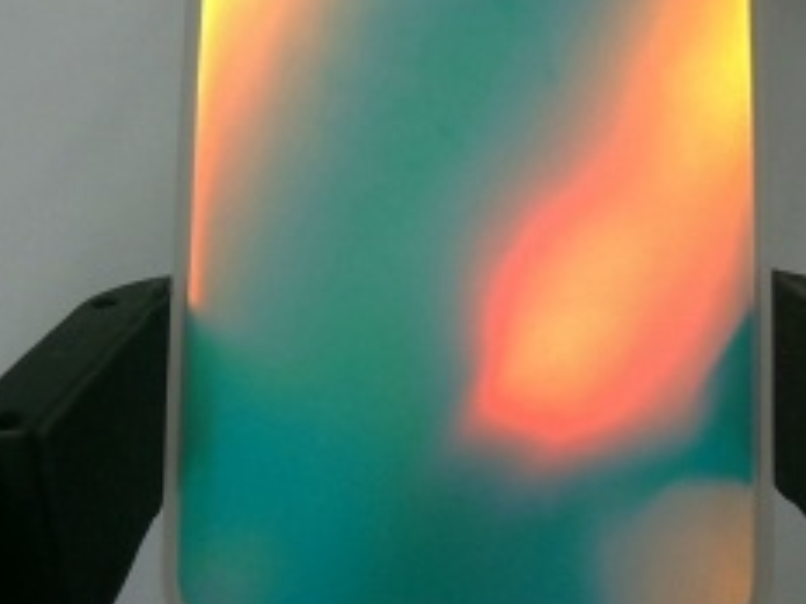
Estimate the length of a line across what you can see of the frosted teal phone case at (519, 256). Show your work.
Real size ≈ 6.4 cm
Endpoints: (185, 256), (752, 256)
Size in pixels = 752 − 185 = 567 px
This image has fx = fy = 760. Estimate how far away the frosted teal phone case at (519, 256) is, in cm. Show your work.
Depth = focal length × real size ÷ size in pixels = 760 × 6.4 ÷ 567 = 8.6 cm
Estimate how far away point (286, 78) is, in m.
0.09
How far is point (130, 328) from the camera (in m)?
0.08
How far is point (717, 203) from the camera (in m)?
0.09
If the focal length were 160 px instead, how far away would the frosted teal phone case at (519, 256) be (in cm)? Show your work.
Depth = focal length × real size ÷ size in pixels = 160 × 6.4 ÷ 567 = 1.8 cm
